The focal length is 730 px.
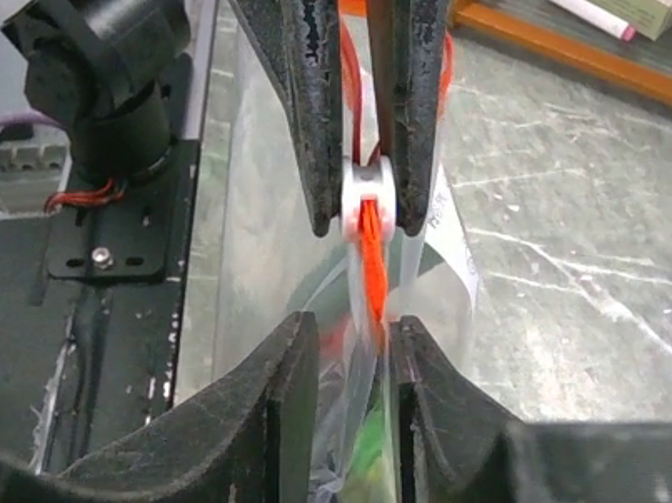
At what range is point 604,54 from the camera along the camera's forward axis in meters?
0.527

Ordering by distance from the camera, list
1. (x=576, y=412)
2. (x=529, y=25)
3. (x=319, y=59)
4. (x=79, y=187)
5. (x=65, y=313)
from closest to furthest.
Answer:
(x=319, y=59), (x=576, y=412), (x=65, y=313), (x=79, y=187), (x=529, y=25)

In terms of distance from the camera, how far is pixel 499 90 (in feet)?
1.770

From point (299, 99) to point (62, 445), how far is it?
0.323 m

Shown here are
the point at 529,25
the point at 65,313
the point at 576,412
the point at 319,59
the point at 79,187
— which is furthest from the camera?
the point at 529,25

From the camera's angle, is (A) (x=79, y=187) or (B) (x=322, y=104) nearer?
(B) (x=322, y=104)

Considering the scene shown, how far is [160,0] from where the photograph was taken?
39.1 centimetres

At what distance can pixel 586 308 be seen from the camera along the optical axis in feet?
1.421

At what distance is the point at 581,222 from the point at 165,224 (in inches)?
10.57

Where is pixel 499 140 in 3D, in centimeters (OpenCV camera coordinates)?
(11.7, -7.9, 51.1)

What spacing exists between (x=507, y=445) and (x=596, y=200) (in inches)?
18.84

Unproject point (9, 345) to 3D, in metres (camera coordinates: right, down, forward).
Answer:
(-0.183, 0.053, 0.419)

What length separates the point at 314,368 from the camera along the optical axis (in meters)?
0.134

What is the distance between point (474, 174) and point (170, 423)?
0.425 metres

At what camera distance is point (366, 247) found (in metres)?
0.133

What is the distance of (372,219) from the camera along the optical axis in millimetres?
130

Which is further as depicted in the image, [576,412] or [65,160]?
[65,160]

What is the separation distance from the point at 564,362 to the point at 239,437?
36.2 cm

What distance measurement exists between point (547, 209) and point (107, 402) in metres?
0.297

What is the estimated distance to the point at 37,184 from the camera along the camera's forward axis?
481 mm

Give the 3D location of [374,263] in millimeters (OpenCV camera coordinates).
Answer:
(7, 2, 134)

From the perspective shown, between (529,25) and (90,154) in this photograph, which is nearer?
(90,154)

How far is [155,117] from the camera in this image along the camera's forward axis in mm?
451
